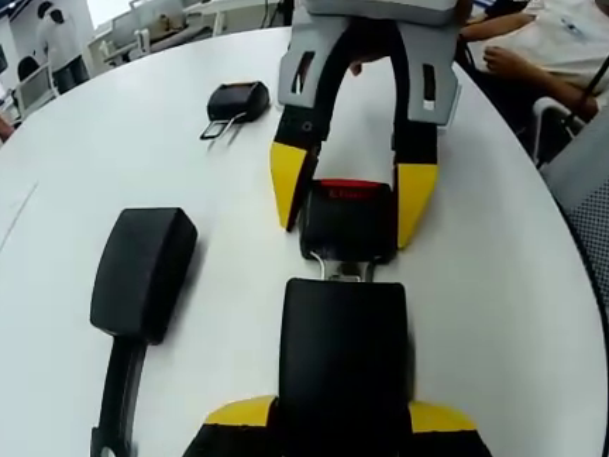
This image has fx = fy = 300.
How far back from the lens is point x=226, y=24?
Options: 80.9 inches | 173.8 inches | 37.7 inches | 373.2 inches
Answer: 80.9 inches
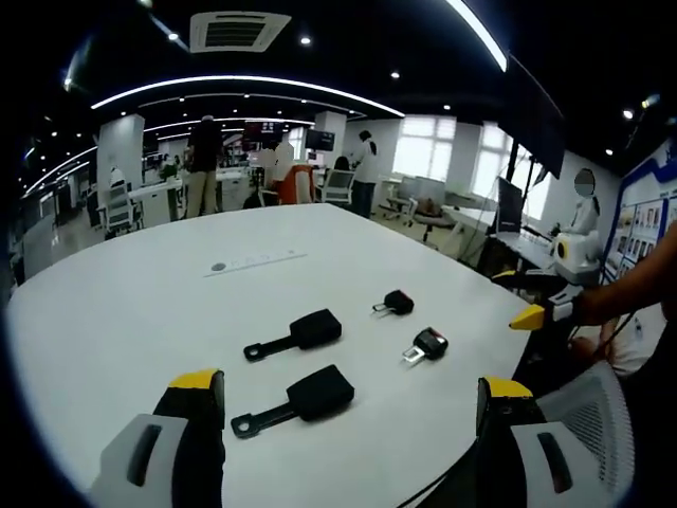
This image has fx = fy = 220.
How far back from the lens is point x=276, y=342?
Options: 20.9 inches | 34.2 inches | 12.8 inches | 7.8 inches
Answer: 12.8 inches
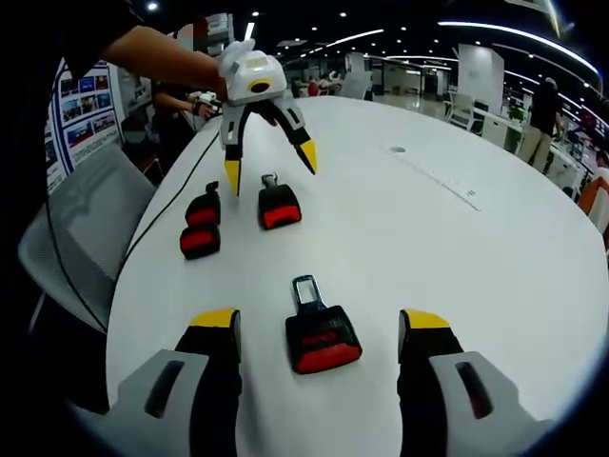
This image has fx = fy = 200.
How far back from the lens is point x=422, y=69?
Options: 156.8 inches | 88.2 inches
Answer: 156.8 inches
